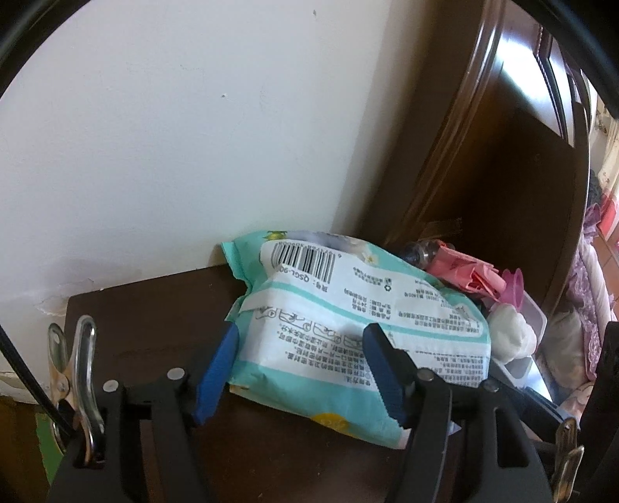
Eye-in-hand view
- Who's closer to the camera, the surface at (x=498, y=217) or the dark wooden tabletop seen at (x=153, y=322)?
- the dark wooden tabletop seen at (x=153, y=322)
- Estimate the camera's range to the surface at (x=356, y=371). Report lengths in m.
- 0.100 meters
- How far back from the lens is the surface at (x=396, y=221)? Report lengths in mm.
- 192 millimeters
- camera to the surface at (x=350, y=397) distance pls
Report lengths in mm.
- 93 millimeters
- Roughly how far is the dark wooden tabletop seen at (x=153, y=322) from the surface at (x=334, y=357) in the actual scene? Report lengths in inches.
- 4.8 inches
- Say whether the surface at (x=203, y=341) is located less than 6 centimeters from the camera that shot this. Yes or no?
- no
